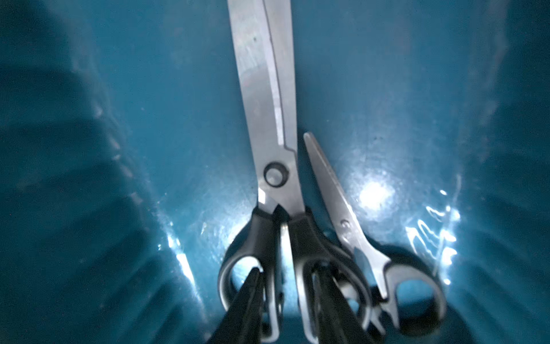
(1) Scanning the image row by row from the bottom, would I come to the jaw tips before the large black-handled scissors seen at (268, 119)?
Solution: Yes
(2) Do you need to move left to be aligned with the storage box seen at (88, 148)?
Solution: Yes
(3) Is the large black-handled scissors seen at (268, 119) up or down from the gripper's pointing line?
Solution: Up
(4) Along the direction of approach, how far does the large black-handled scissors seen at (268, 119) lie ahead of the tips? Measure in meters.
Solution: Approximately 0.006 m
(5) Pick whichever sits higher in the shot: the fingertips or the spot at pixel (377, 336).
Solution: The fingertips
